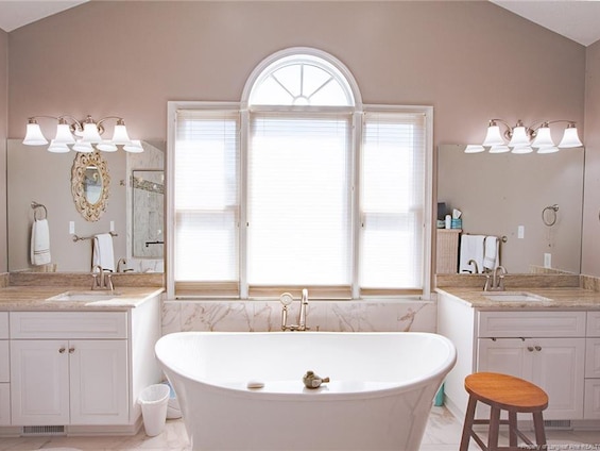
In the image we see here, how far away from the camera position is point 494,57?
295 cm

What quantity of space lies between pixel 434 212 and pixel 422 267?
0.42 metres

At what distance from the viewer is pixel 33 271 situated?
9.45 feet

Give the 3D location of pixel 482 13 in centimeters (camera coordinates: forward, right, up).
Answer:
(294, 132, 153)

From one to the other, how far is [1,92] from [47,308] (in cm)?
160

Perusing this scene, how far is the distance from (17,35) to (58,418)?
8.47 ft

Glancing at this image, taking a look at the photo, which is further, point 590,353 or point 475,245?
point 475,245

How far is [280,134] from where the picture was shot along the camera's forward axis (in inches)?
115

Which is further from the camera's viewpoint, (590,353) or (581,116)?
(581,116)

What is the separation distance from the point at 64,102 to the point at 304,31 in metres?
1.78

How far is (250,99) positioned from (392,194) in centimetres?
124

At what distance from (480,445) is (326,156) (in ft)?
6.41

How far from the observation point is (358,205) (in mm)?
2917

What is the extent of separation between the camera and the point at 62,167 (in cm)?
285

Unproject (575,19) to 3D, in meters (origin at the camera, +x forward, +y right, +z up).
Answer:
(2.79, 1.89, 1.41)

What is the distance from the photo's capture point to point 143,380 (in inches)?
102

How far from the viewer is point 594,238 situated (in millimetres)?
2924

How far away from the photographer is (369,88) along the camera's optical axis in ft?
9.57

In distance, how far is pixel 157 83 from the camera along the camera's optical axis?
2861mm

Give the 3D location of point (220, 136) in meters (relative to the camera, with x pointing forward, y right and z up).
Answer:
(2.91, -0.58, 0.64)
